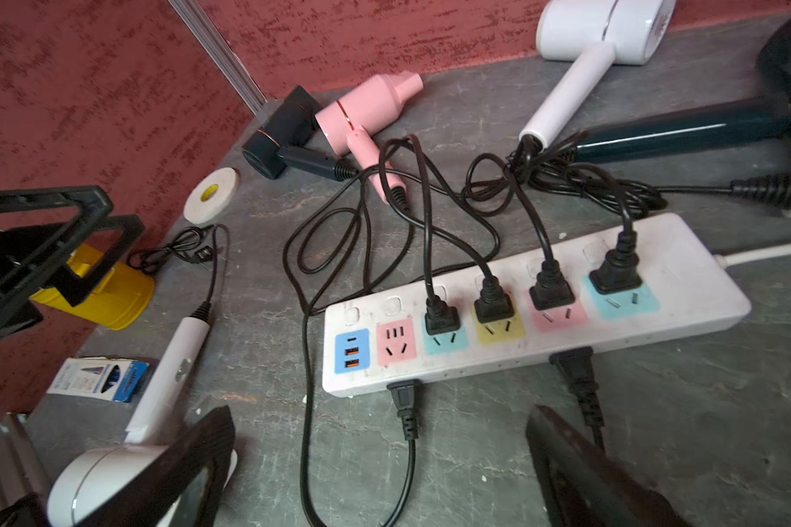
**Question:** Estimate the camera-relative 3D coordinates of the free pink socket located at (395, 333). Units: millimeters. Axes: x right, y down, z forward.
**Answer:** (14, 61, 258)

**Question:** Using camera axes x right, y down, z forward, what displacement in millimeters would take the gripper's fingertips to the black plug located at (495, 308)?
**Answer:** (85, -16, 125)

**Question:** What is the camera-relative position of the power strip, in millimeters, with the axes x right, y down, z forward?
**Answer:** (200, 25, 191)

